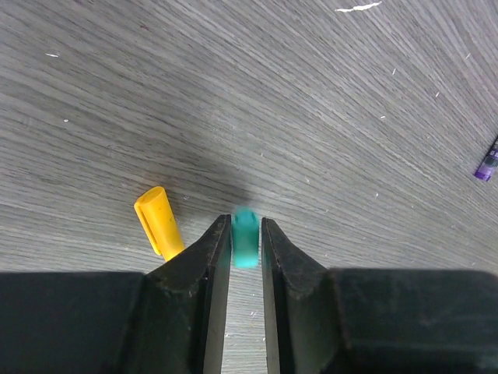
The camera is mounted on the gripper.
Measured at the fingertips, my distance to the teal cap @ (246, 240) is 0.01 m.
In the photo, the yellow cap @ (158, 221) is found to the left of the gripper.
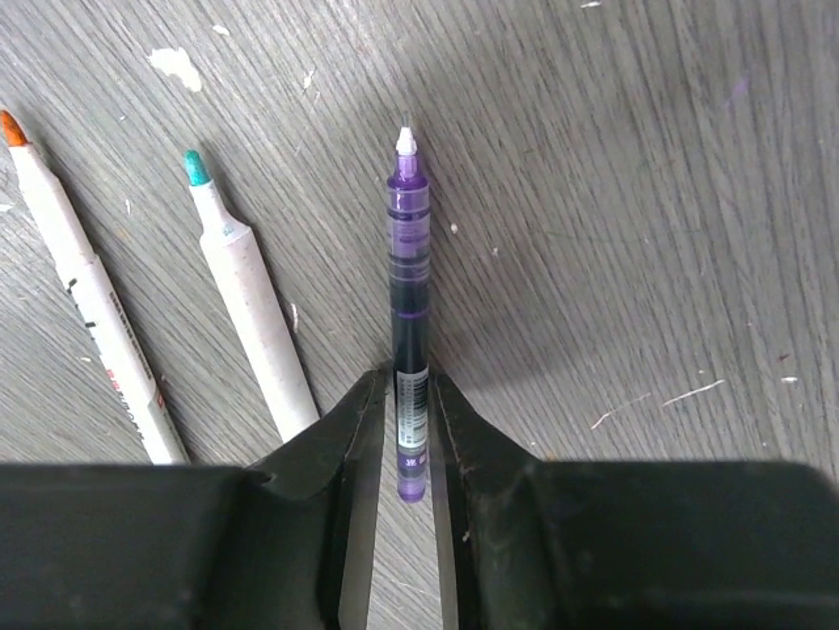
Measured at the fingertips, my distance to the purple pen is 0.04 m.
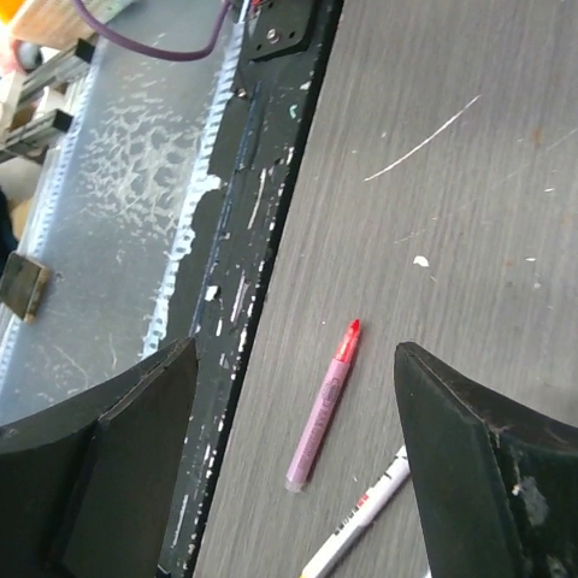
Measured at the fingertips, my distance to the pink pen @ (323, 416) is 0.13 m.
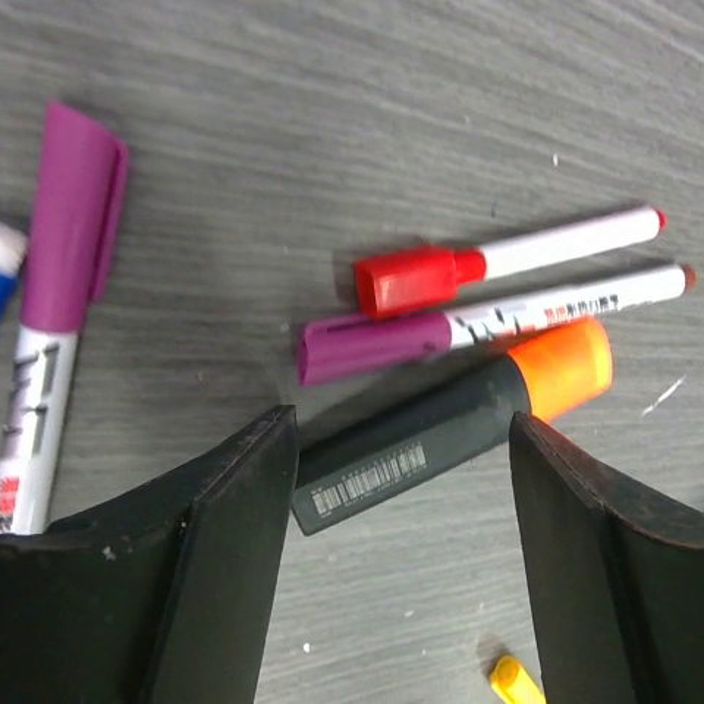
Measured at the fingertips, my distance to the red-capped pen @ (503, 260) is 0.05 m.
